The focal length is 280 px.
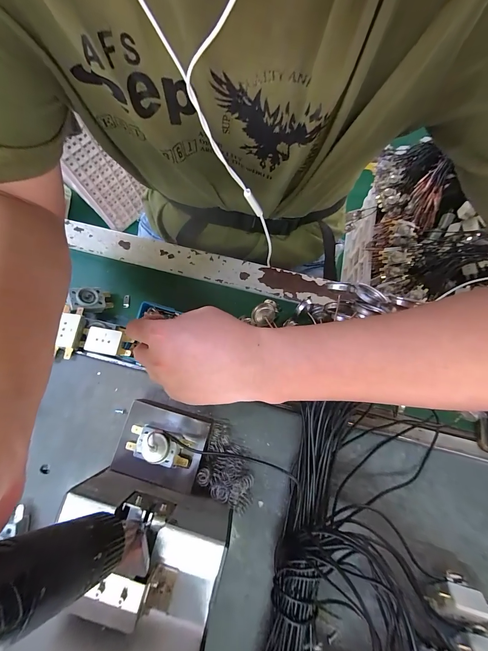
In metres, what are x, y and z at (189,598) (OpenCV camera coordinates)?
(-0.038, 0.190, 0.193)

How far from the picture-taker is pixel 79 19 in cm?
16.3

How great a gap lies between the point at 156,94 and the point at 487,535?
19.18 inches

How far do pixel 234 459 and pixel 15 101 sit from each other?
0.331 meters

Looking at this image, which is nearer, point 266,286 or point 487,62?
point 487,62

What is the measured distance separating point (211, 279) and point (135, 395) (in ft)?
0.543

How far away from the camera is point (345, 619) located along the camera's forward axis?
0.255 meters

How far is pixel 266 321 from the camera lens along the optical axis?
1.008ft

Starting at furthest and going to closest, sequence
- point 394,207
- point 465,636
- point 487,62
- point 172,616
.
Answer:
point 394,207, point 465,636, point 172,616, point 487,62

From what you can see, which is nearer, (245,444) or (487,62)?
(487,62)

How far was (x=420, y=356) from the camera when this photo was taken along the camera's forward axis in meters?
0.166

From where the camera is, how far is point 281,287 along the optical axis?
1.165ft

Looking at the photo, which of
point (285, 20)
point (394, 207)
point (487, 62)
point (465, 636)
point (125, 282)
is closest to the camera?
point (487, 62)

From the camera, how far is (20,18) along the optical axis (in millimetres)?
168

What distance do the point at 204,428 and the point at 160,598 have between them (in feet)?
0.389

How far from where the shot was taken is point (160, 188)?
0.335 metres

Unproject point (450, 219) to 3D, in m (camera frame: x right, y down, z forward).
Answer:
(0.468, -0.240, 0.630)

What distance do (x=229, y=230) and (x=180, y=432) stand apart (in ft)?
0.832

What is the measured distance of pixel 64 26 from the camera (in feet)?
0.543

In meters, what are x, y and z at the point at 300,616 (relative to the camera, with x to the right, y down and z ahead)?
(0.046, 0.238, 0.227)

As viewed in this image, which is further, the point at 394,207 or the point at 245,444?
the point at 394,207

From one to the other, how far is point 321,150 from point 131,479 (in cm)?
32.4

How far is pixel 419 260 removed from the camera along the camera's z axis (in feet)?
2.057
